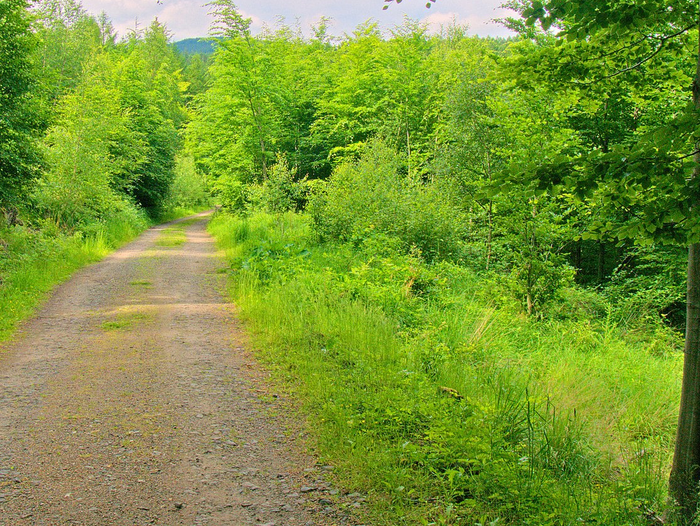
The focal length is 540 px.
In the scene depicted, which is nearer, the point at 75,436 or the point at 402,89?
the point at 75,436

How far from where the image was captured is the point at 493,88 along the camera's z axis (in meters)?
14.4

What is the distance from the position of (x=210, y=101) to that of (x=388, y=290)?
883 inches

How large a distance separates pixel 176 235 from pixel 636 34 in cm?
2126

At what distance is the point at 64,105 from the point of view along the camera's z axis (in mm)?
20300

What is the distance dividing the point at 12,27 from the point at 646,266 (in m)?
16.4

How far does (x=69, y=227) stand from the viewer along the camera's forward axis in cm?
1760

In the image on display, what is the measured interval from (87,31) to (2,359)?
47.7 meters

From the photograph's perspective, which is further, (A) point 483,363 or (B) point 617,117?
(B) point 617,117

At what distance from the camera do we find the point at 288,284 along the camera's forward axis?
9.45 meters

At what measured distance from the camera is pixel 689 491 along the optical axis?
336 centimetres

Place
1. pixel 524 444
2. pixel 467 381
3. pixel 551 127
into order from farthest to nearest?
1. pixel 551 127
2. pixel 467 381
3. pixel 524 444

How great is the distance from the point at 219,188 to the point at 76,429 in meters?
23.9

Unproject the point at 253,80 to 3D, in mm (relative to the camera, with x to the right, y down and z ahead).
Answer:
(-4622, -8764, 25727)

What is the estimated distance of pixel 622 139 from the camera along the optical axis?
18526 millimetres

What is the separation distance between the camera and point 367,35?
108 ft

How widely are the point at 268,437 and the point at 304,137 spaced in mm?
30007

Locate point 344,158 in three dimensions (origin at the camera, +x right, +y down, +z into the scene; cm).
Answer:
(-25, -432, 2230)

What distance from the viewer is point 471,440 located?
4.06m

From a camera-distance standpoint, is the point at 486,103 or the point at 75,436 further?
the point at 486,103

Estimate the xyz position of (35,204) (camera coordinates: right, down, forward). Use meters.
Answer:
(-9.51, -1.76, 16.03)

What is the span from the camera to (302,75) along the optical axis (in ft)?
110

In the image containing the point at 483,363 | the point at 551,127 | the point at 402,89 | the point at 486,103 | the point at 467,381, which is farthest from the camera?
the point at 402,89
